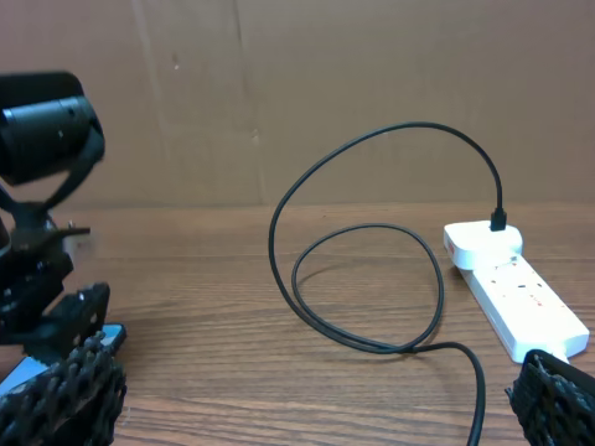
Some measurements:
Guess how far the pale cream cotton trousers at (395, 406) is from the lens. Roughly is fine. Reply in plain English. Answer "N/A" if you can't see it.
N/A
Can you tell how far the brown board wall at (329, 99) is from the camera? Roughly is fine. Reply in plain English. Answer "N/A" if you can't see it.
The brown board wall at (329, 99) appears at a camera distance of 57 cm.
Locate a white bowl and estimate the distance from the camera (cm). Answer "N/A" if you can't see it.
N/A
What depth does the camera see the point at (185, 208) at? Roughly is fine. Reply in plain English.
The point at (185, 208) sits 67 cm from the camera.
